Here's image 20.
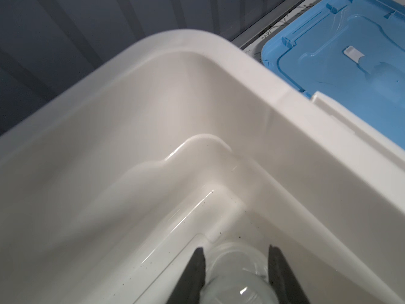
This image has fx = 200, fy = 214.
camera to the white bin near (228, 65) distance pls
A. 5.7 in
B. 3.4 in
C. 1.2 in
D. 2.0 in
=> B
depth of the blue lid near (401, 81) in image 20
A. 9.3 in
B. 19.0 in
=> A
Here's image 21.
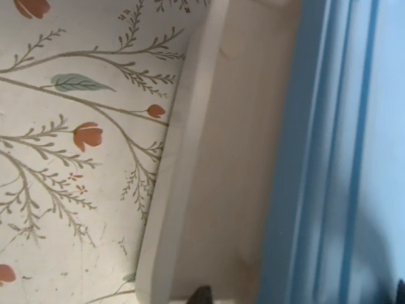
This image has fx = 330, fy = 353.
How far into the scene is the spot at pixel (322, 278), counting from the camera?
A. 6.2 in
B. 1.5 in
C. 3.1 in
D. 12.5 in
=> C
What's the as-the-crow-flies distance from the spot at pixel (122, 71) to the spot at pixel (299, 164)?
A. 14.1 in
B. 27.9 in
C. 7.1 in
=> C
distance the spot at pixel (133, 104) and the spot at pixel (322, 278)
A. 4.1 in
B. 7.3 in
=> B
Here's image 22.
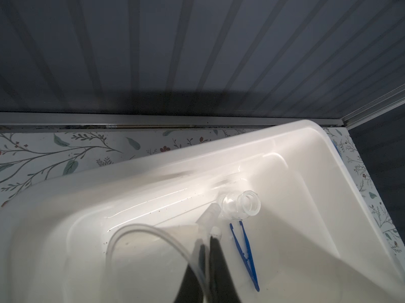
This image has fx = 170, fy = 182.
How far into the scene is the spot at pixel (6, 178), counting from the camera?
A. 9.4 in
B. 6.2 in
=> A
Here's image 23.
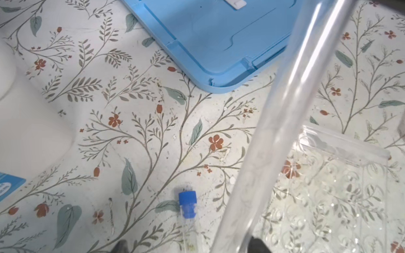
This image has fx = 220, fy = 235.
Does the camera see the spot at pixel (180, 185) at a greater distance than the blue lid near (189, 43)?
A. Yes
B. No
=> B
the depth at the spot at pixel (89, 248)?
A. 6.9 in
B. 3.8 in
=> A
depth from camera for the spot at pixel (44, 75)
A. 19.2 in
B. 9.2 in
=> B
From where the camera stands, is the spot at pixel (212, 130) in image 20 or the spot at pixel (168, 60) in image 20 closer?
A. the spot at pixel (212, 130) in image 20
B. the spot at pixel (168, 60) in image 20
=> B
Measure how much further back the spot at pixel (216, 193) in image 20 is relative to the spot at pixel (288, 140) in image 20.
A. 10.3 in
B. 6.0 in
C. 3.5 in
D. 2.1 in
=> B
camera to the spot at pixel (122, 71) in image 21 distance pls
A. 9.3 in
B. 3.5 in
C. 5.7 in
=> A
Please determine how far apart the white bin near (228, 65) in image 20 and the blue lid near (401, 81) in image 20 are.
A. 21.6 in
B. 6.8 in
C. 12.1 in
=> C
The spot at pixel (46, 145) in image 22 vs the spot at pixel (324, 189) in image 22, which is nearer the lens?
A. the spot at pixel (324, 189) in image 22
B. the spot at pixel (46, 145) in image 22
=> A
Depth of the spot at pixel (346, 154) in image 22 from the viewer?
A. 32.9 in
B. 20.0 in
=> B
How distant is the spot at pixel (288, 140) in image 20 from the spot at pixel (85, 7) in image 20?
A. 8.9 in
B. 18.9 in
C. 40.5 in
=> A
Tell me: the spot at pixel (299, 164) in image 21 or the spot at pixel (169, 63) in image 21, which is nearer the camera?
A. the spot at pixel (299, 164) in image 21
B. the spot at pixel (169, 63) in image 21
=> A
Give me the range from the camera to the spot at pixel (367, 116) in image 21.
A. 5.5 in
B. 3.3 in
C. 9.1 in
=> B
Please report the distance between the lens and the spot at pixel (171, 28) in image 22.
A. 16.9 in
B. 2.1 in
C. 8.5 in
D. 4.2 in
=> C
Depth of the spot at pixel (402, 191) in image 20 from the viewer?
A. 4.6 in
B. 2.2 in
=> B
